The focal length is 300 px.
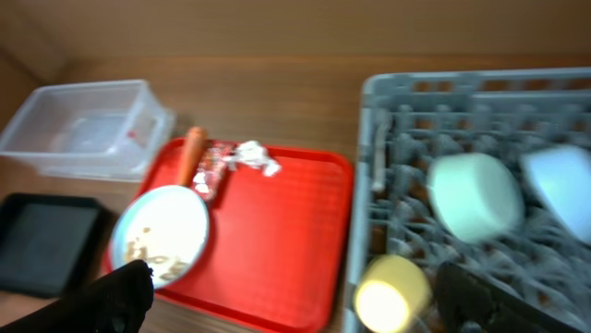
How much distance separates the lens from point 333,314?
422 millimetres

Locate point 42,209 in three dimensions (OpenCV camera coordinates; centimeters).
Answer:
(-54.0, 9.5, 63.9)

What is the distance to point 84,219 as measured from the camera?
0.599 m

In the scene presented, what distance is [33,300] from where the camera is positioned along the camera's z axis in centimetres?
53.7

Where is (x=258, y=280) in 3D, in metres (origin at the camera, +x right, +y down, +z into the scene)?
(-0.054, 0.180, 0.468)

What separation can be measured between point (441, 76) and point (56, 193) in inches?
31.62

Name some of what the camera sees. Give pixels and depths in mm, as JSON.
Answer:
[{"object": "pale blue bowl", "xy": [559, 180], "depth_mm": 335}]

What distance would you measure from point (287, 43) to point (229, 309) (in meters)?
0.551

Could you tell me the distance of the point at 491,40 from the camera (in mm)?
564

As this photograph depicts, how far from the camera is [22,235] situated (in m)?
0.616

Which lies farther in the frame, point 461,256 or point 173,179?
point 173,179

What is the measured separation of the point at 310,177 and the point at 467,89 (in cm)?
28.9

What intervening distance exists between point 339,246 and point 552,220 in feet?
0.876

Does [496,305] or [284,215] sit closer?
[496,305]

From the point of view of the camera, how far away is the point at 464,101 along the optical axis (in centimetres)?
48.4

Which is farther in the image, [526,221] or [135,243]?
[135,243]

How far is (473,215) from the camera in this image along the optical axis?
0.345 metres

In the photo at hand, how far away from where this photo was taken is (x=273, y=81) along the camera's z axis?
0.678m
